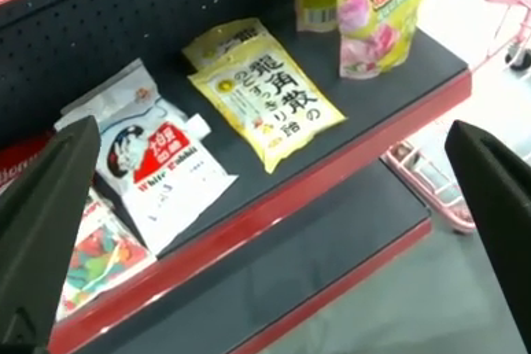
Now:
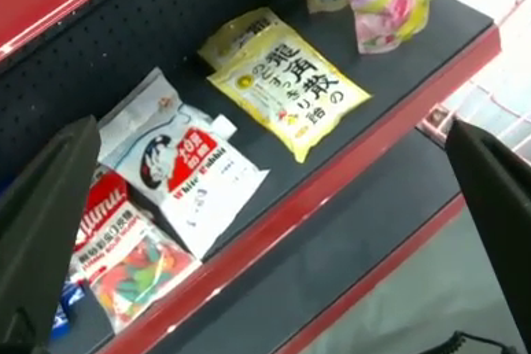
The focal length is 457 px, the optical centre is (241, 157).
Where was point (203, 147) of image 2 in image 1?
[175, 143]
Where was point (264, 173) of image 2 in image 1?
[232, 178]
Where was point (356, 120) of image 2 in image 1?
[328, 139]
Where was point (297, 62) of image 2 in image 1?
[279, 75]
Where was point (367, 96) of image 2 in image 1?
[342, 118]
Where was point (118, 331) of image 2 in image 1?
[60, 318]
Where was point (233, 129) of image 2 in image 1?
[208, 130]
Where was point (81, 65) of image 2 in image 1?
[63, 42]
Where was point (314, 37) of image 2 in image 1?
[299, 54]
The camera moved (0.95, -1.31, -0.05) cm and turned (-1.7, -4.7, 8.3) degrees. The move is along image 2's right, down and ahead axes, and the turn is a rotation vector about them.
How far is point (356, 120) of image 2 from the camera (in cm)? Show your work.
In image 1: (328, 139)
Lens distortion: small
Without the rotation = (328, 139) rotated by (1.7, 4.7, -8.3) degrees = (363, 110)
Parallax in y = 110 − 120 = -10 px
Pixels from centre = 110 − 157 = -47 px
Depth = (focal length × move down − pixels from centre × move ahead) / parallax = (457 × (-1.31) − (-47) × (-0.05)) / (-10) = (-598.67 − 2.35) / (-10) = -601.02 / (-10) = 60.1 cm
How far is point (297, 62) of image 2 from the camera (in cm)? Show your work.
In image 1: (279, 75)
Lens distortion: small
Without the rotation = (279, 75) rotated by (1.7, 4.7, -8.3) degrees = (304, 53)
Parallax in y = 53 − 62 = -9 px, too small to triangulate
Depth by eye ≈ 62.4 cm
